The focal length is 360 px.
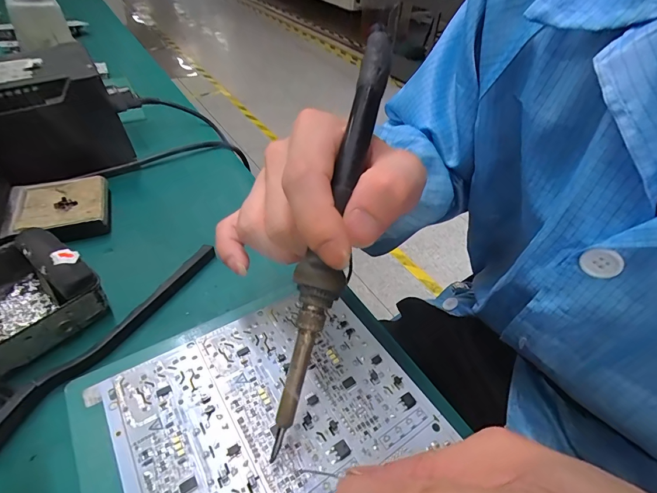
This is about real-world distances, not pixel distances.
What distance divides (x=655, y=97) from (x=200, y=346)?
0.25 meters

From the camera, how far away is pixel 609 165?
0.19m

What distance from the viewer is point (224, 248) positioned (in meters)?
0.19

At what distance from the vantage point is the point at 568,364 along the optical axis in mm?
254

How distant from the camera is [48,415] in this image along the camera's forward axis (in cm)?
18.8

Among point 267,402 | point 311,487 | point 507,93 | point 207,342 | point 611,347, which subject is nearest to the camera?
point 311,487

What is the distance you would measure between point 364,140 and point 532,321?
0.613 feet

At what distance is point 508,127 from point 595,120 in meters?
0.07

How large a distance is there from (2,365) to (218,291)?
0.12 m

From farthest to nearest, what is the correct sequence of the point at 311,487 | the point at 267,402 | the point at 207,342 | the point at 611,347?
the point at 611,347 > the point at 207,342 > the point at 267,402 > the point at 311,487

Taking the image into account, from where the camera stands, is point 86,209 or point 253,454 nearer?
point 253,454

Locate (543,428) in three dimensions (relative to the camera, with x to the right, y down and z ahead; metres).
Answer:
(0.193, 0.163, 0.320)

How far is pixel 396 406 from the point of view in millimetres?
183

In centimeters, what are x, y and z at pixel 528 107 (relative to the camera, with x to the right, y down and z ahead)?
(13.5, -9.4, 24.2)

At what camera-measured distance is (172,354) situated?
7.59 inches

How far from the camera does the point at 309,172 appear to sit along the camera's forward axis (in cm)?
15.0

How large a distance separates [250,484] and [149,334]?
0.12 meters

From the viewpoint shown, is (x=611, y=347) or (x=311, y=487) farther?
(x=611, y=347)

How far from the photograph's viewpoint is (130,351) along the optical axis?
216 mm

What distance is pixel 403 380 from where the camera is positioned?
192mm

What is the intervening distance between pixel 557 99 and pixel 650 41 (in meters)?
0.07

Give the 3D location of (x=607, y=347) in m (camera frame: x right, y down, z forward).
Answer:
(0.177, 0.064, 0.227)

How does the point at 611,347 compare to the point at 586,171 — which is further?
the point at 611,347
